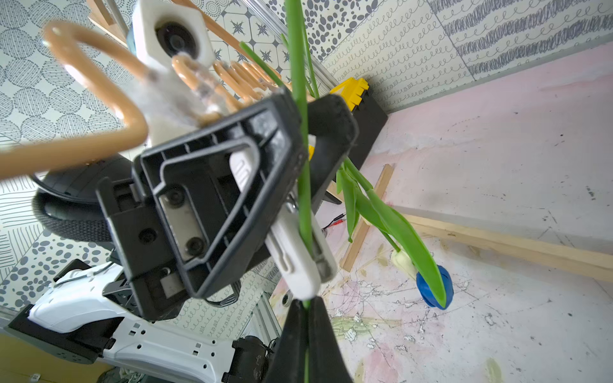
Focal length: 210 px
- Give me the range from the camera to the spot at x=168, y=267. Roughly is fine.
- 10 cm.
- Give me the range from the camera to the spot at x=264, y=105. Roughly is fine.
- 6 cm.
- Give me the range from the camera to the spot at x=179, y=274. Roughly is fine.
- 10 cm.
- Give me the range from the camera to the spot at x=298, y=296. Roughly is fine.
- 8 cm.
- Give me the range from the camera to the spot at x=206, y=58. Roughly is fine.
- 13 cm.
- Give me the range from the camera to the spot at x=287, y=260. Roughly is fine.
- 8 cm.
